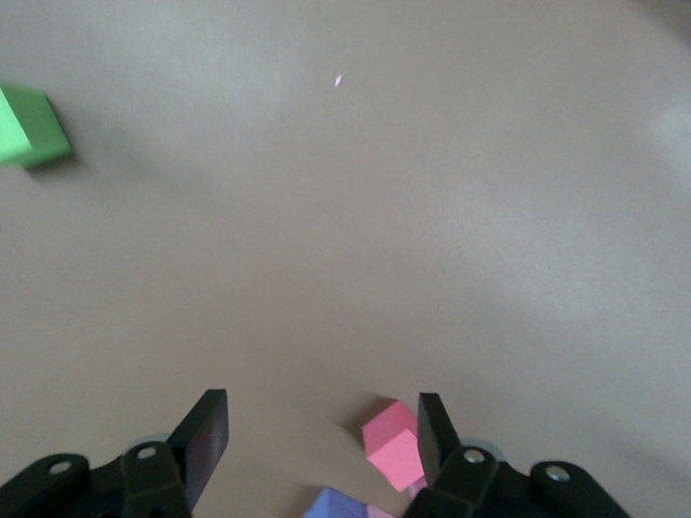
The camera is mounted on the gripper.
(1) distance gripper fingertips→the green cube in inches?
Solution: ~15.9 inches
